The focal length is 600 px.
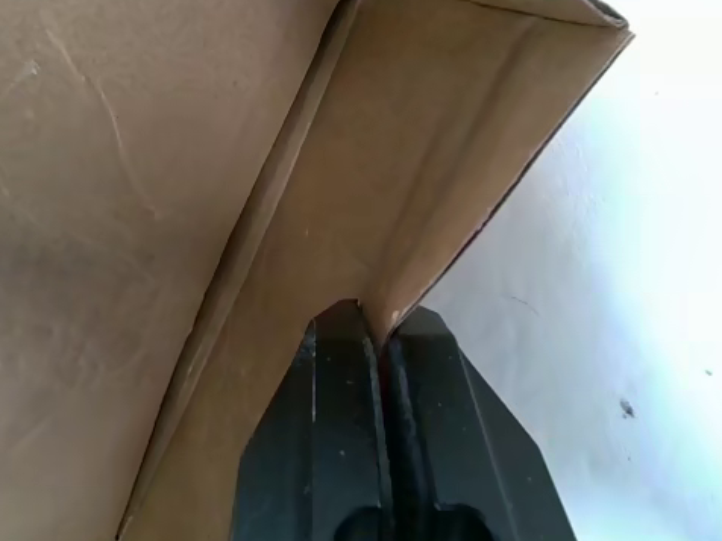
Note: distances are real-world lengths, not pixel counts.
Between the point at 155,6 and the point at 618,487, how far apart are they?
0.101 metres

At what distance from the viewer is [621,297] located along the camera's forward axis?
0.100m

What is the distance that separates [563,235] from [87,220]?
77 mm

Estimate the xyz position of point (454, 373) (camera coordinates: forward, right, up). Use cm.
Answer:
(7.2, 1.1, -1.2)

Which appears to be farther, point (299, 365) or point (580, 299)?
point (580, 299)

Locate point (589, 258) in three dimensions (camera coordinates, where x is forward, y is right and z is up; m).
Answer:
(0.103, 0.039, 0.002)

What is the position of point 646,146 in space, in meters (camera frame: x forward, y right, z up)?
(0.098, 0.046, 0.020)

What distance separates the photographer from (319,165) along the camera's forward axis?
10.8 cm

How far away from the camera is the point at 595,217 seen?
102 mm

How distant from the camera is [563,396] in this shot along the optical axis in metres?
0.105

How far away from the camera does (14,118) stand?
7.0 centimetres

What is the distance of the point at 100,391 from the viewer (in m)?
0.110

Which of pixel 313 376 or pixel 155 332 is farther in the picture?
pixel 155 332

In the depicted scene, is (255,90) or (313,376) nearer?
(313,376)

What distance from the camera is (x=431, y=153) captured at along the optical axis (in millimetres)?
93

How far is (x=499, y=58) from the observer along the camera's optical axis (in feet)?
0.282

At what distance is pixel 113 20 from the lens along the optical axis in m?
0.073

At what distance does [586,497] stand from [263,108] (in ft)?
0.283

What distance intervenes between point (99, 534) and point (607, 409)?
0.112m

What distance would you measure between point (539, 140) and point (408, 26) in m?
0.032

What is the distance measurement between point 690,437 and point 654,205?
37mm
